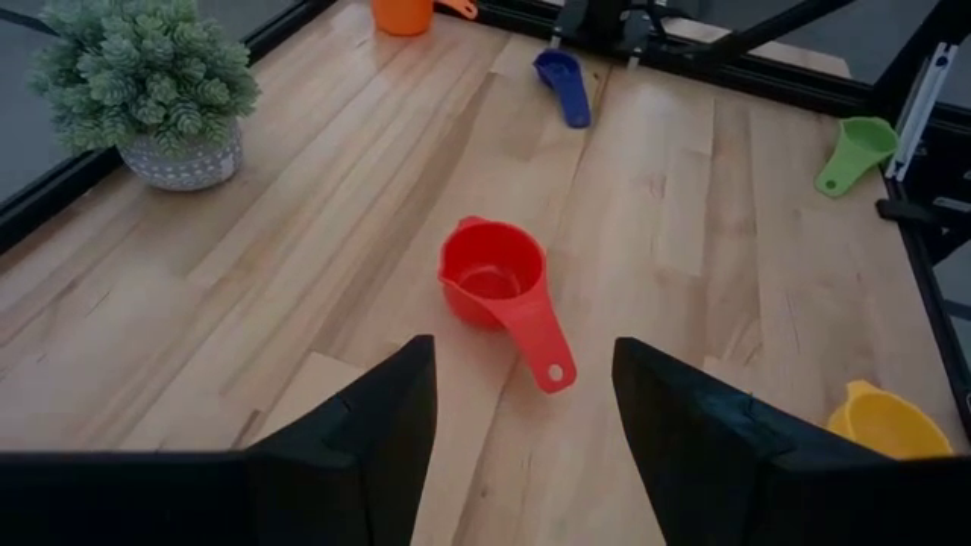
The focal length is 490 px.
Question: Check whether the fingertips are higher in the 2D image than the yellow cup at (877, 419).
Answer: yes

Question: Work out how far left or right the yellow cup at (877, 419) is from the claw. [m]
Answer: right 0.259

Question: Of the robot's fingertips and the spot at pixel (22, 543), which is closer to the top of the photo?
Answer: the robot's fingertips

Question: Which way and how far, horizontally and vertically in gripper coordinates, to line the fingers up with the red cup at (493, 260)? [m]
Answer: left 0.007 / down 0.067

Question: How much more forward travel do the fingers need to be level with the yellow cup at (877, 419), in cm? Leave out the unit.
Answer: 18.8

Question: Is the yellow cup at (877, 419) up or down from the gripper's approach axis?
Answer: down

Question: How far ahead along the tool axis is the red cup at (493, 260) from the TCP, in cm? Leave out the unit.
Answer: 28.4

